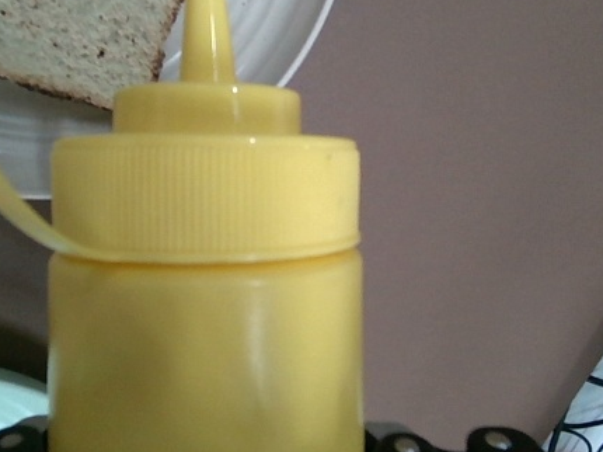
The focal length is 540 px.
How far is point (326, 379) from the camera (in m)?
0.090
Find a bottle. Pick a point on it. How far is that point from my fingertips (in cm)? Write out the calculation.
Where the fingertips would meet: at (224, 387), depth ≈ 16.4 cm
Bottle: at (205, 358), depth ≈ 8.1 cm
Ahead = object depth - fingertip depth = 8.1 - 16.4 = -8.3 cm
Right of the fingertips ≈ 0.3 cm
Down from the fingertips ≈ -3.5 cm
Distance = sqrt(ahead^2 + right^2 + down^2) = sqrt((-8.3)^2 + 0.3^2 + (-3.5)^2) = 9.0 cm
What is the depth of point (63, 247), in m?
0.086
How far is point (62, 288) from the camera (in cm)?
8.8
